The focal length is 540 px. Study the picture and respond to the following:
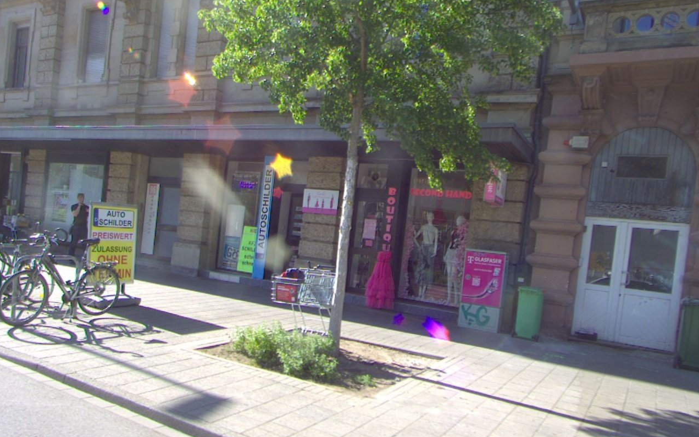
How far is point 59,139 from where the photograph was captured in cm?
1443

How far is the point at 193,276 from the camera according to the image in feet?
45.7

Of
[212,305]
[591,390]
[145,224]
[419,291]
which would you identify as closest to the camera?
[591,390]

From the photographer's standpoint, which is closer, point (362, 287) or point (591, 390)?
point (591, 390)

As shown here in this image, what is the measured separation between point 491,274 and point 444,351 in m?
2.68

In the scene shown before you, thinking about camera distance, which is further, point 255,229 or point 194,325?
point 255,229

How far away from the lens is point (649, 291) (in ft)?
30.7

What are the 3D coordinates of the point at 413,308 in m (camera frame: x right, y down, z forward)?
(1.31, 1.80, 11.12)

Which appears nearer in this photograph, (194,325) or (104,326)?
(104,326)

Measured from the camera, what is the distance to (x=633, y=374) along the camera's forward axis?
753cm

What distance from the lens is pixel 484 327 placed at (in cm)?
992

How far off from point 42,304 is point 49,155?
1229 centimetres

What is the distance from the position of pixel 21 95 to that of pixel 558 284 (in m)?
18.3

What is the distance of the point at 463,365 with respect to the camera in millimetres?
6908

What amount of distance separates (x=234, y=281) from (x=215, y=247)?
127 centimetres

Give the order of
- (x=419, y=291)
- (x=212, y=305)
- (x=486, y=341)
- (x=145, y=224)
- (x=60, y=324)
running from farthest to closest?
(x=145, y=224) > (x=419, y=291) > (x=212, y=305) > (x=486, y=341) > (x=60, y=324)

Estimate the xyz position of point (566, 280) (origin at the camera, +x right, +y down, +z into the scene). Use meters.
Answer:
(3.87, 1.06, 9.72)

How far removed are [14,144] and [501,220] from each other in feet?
48.1

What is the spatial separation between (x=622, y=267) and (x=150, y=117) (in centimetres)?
1251

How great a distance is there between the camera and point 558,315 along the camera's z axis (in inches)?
383

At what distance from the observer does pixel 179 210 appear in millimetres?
14364

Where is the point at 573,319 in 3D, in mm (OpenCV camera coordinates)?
(4019, 1757, 9732)

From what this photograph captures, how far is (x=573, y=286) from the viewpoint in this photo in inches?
384
